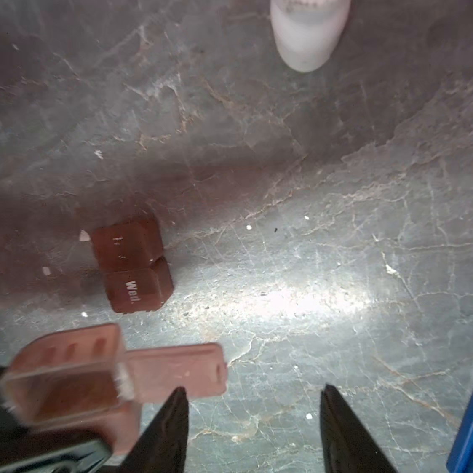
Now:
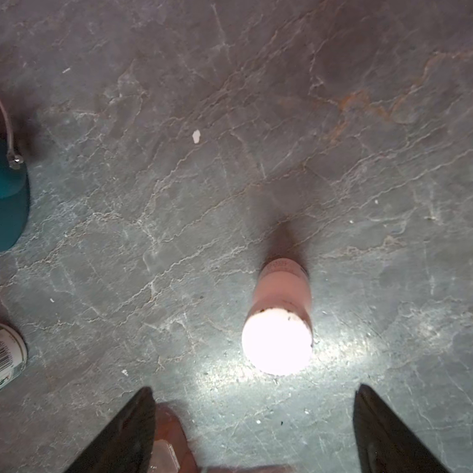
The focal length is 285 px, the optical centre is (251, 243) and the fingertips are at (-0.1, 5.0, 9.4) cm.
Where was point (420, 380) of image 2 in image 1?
[447, 181]
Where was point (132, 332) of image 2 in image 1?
[111, 99]
